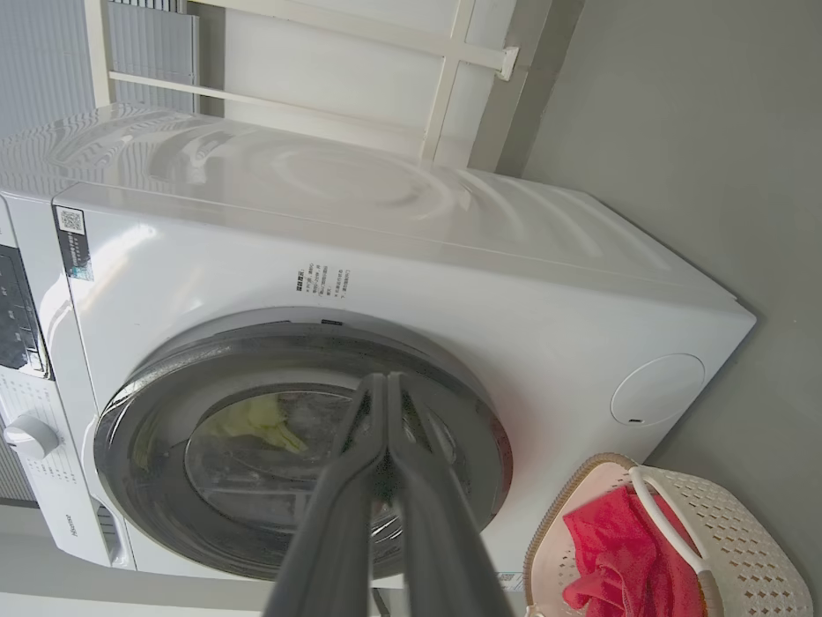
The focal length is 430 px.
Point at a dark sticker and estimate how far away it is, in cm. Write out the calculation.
Location: (70, 217)
Opposite edges: (67, 208), (79, 278)
Size in pixels = √((79 − 67)² + (278 − 208)²) = 71 px
True size ≈ 5.9 cm
Distance = focal length × true size / size in pixels = 430 × 5.9 / 71 = 35.7 cm
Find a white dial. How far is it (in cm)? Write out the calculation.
Location: (31, 437)
Opposite edges: (14, 421), (47, 454)
Size in pixels = √((47 − 14)² + (454 − 421)²) = 47 px
True size ≈ 5.0 cm
Distance = focal length × true size / size in pixels = 430 × 5.0 / 47 = 45.7 cm
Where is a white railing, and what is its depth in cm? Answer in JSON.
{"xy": [449, 47], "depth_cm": 89.7}
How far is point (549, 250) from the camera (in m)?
0.412
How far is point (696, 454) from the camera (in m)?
0.476
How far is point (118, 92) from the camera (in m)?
0.880
